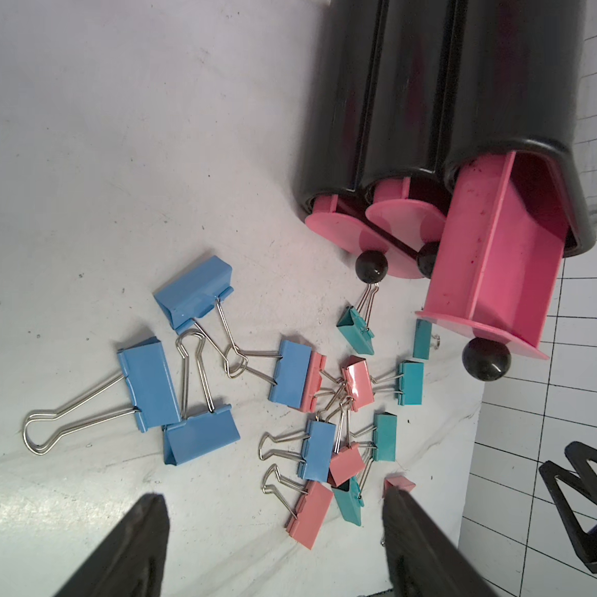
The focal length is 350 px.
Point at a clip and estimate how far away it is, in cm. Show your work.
Location: (188, 298)
Edge pixels: (165, 314), (232, 271)
Apparent size = sqrt((232 - 165)^2 + (314 - 271)^2) = 80 px
Physical size: about 5.4 cm
Distance = focal length * physical size / apparent size = 350 * 5.4 / 80 = 23.6 cm
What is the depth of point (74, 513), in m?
0.197
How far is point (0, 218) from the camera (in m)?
0.167
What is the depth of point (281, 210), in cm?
29.6
